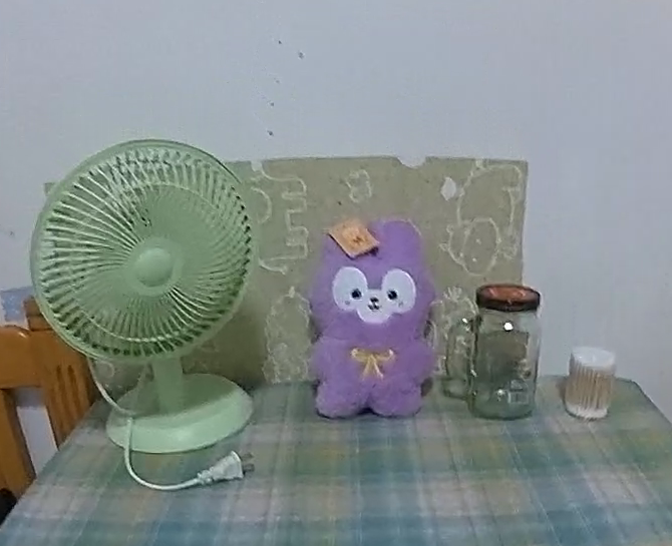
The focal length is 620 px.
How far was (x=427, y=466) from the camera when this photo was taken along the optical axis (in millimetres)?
568

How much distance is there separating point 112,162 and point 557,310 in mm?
549

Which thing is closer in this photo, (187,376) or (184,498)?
(184,498)

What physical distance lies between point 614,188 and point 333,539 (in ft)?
1.78

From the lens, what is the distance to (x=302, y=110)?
2.314ft

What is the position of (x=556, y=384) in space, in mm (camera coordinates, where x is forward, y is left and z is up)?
(744, -281, -134)

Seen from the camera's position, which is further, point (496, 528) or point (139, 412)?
point (139, 412)

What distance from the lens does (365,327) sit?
0.66 m

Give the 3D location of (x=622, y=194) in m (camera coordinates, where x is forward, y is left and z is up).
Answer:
(0.718, -0.355, 0.113)

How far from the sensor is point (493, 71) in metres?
0.69

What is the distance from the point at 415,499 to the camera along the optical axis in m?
0.52

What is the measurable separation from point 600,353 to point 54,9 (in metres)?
0.78

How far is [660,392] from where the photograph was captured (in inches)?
30.46

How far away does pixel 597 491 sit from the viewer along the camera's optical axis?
50.9 centimetres

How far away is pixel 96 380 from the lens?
2.513ft

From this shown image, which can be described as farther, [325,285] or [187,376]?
[187,376]

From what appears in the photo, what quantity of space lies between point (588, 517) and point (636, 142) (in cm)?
47.1

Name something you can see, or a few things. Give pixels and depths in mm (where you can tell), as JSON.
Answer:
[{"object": "bench", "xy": [499, 518], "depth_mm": 482}, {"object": "green fan", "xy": [148, 288], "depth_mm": 530}, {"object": "glass jar", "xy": [505, 353]}, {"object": "purple plush toy", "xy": [371, 338], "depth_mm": 660}]
